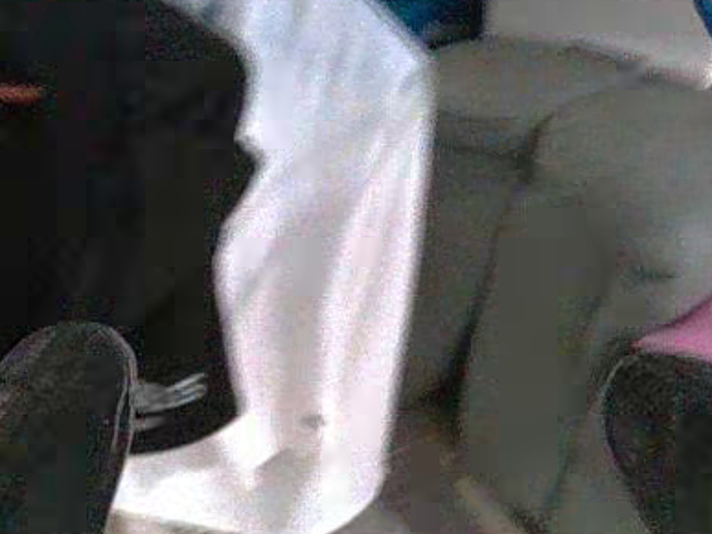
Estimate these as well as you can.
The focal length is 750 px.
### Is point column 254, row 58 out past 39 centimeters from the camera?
Yes

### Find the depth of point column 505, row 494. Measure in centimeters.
100.7 centimeters

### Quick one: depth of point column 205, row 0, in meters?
0.543 meters

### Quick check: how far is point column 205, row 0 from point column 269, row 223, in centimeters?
17.6 centimeters

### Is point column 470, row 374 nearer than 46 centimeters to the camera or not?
No

